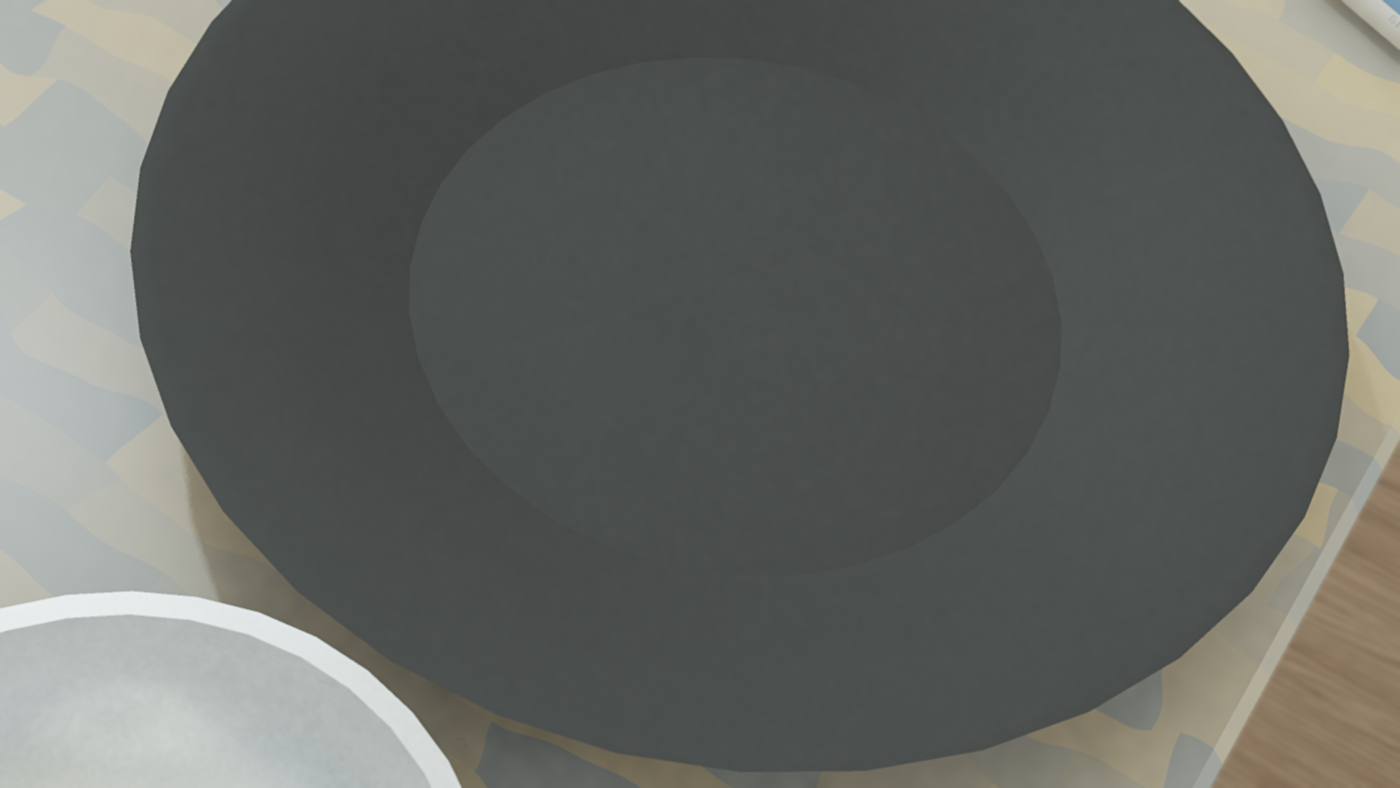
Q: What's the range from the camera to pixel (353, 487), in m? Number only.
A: 0.282
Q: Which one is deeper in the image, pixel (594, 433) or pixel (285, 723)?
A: pixel (594, 433)
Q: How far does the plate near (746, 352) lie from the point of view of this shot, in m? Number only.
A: 0.313
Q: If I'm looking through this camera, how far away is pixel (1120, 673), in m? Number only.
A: 0.269
